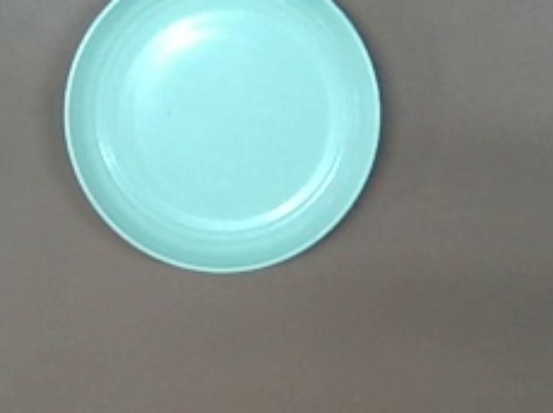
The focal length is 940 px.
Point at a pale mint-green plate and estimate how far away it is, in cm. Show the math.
Location: (222, 102)
Endpoints: (66, 115), (378, 115)
Size in pixels = 378 - 66 = 312 px
Actual size ≈ 19.7 cm
Depth = focal length · actual size / size in pixels = 940 · 19.7 / 312 = 59.4 cm
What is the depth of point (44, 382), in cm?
65.5
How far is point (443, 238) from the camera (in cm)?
62.3
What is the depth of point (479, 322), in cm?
63.5
